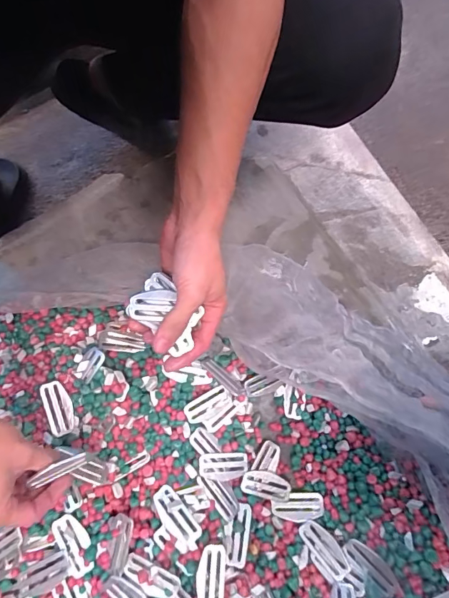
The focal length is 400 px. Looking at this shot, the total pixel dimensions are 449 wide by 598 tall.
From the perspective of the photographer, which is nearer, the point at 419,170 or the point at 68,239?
the point at 68,239

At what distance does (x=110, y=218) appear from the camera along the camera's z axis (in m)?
0.538

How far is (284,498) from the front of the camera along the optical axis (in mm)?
492

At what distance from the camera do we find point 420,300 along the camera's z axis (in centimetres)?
55.4

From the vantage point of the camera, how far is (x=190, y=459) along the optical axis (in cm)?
46.4

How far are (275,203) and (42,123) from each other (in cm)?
49.3

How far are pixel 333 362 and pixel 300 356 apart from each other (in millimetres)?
34

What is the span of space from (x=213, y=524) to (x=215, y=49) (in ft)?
1.531

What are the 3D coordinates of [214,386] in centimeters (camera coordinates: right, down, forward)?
(-1.3, 10.6, 50.0)

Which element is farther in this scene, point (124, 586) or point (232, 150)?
point (124, 586)

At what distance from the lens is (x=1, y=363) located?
466 millimetres

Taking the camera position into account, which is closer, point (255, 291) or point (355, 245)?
point (255, 291)

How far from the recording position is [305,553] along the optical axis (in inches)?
18.88

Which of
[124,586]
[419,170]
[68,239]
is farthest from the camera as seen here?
[419,170]

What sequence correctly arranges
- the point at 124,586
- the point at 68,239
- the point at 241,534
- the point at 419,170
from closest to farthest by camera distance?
the point at 124,586 → the point at 241,534 → the point at 68,239 → the point at 419,170

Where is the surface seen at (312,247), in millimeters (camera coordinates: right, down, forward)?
(119, -72, 556)

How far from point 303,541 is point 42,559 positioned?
288mm

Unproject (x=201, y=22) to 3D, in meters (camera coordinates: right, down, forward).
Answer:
(-0.018, -0.214, 0.300)

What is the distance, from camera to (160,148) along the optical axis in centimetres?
69.3

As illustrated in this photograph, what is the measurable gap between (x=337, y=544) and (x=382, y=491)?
3.02 inches

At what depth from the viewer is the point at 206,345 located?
38.1 centimetres

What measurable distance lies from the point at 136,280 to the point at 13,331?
6.80 inches

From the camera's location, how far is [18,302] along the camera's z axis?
505 millimetres
